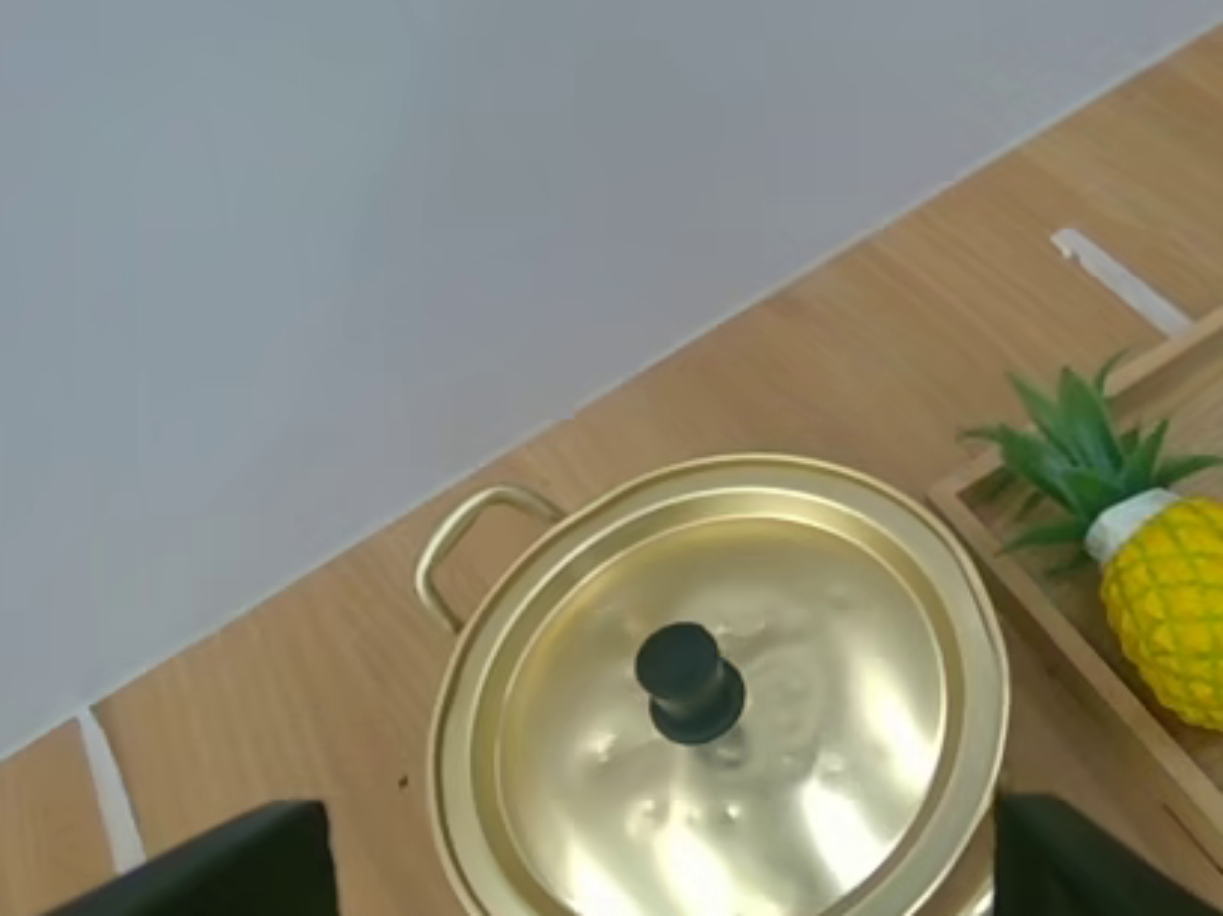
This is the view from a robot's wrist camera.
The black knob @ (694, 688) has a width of 1.0in.
